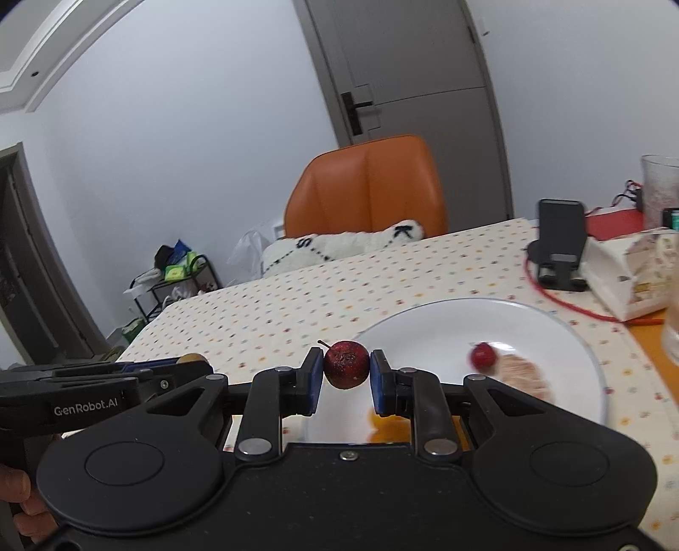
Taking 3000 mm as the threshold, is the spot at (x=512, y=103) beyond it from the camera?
No.
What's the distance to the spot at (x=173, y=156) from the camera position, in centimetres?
158.9 cm.
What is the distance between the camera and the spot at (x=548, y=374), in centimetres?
19.1 cm.
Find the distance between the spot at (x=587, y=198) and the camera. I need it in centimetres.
84.4 cm.
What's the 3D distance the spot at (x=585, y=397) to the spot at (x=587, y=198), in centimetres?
103.7 cm.
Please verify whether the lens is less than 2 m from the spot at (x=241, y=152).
Yes.
